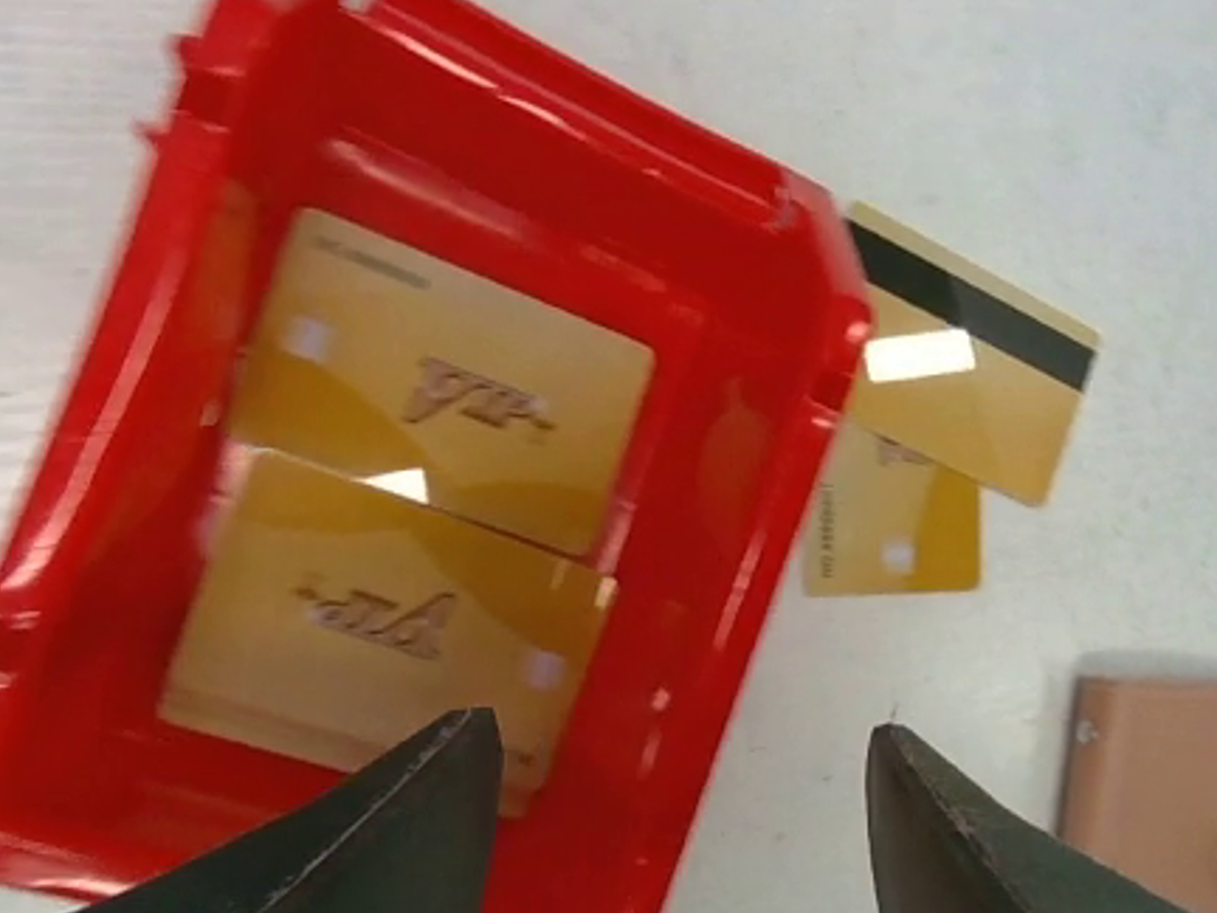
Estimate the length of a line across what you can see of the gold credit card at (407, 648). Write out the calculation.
Physical span ~ 8.4 cm
Edge pixels: (204, 581), (570, 703)
Span in the image = sqrt((570 - 204)**2 + (703 - 581)**2) = 386 px
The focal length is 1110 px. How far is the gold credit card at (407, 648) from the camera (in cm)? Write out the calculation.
Distance = focal length * physical span / span in the image = 1110 * 8.4 / 386 = 24.2 cm
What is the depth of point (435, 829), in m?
0.12
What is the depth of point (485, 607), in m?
0.26
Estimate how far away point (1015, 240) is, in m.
0.30
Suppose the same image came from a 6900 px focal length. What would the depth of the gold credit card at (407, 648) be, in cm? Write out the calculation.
Distance = focal length * physical span / span in the image = 6900 * 8.4 / 386 = 150.2 cm
